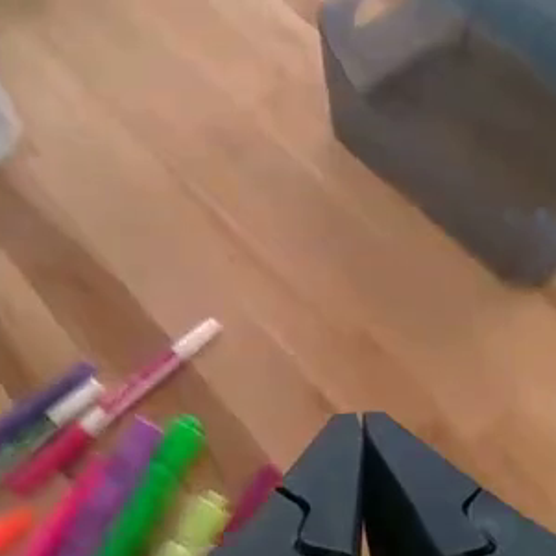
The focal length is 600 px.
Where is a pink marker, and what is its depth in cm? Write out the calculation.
Location: (58, 455)
Opposite edges: (15, 491), (213, 320)
Size in pixels = √((213 − 15)² + (491 − 320)²) = 262 px
Real size ≈ 13.5 cm
Depth = focal length × real size / size in pixels = 600 × 13.5 / 262 = 30.9 cm
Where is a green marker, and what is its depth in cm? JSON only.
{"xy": [135, 523], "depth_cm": 28.7}
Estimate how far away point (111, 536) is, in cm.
28.5
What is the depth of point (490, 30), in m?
0.405
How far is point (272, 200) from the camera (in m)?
0.376
